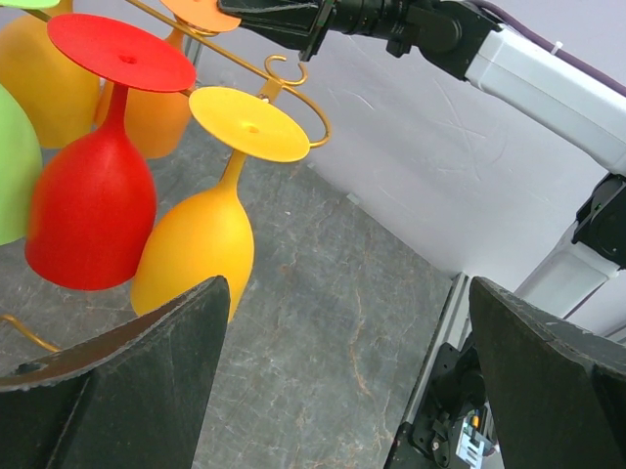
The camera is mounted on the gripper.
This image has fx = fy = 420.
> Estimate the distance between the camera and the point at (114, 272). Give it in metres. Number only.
0.325
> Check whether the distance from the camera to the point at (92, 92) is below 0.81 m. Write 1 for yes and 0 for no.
1
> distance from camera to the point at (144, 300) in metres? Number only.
0.330
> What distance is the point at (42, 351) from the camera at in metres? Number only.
0.453
